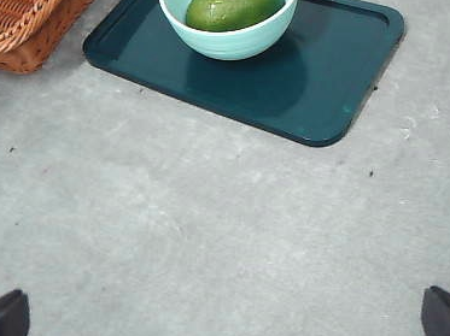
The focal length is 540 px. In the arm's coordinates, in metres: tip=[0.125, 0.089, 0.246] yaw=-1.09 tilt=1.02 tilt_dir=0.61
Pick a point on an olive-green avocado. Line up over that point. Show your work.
Olive-green avocado: pixel (234, 1)
Where the gripper would land: below the picture
Error right in the picture ≈ -0.027 m
Error up in the picture ≈ 0.341 m
Picture right, in the arm's axes = (cos(yaw), sin(yaw)) = (cos(-1.09), sin(-1.09)) = (0.462, -0.887)
Picture up, in the arm's axes = (-sin(yaw), cos(yaw)) = (0.887, 0.462)
Move = error right × picture right + error up × picture up = -0.027 × (0.462, -0.887) + 0.341 × (0.887, 0.462) = (0.290, 0.181) m
New position = tip + move = (0.125, 0.089) + (0.290, 0.181) = (0.415, 0.270) m
Length of the move = √(0.290² + 0.181²) = 0.342 m
Lined up already (within 0.02 m)? 0.342 ≥ 0.02, so no
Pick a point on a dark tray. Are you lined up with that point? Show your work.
Dark tray: pixel (337, 69)
Where the gripper would land: below the picture
Error right in the picture ≈ 0.052 m
Error up in the picture ≈ 0.301 m
Picture right, in the arm's axes = (cos(yaw), sin(yaw)) = (cos(-1.09), sin(-1.09)) = (0.462, -0.887)
Picture up, in the arm's axes = (-sin(yaw), cos(yaw)) = (0.887, 0.462)
Move = error right × picture right + error up × picture up = 0.052 × (0.462, -0.887) + 0.301 × (0.887, 0.462) = (0.291, 0.093) m
New position = tip + move = (0.125, 0.089) + (0.291, 0.093) = (0.416, 0.182) m
Length of the move = √(0.291² + 0.093²) = 0.305 m
Lined up (within 0.02 m)? 0.305 ≥ 0.02, so no
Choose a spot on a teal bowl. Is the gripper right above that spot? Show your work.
Teal bowl: pixel (229, 36)
Where the gripper would land: below the picture
Error right in the picture ≈ -0.031 m
Error up in the picture ≈ 0.296 m
Picture right, in the arm's axes = (cos(yaw), sin(yaw)) = (cos(-1.09), sin(-1.09)) = (0.462, -0.887)
Picture up, in the arm's axes = (-sin(yaw), cos(yaw)) = (0.887, 0.462)
Move = error right × picture right + error up × picture up = -0.031 × (0.462, -0.887) + 0.296 × (0.887, 0.462) = (0.248, 0.164) m
New position = tip + move = (0.125, 0.089) + (0.248, 0.164) = (0.373, 0.253) m
Length of the move = √(0.248² + 0.164²) = 0.297 m
Lined up (within 0.02 m)? 0.297 ≥ 0.02, so no
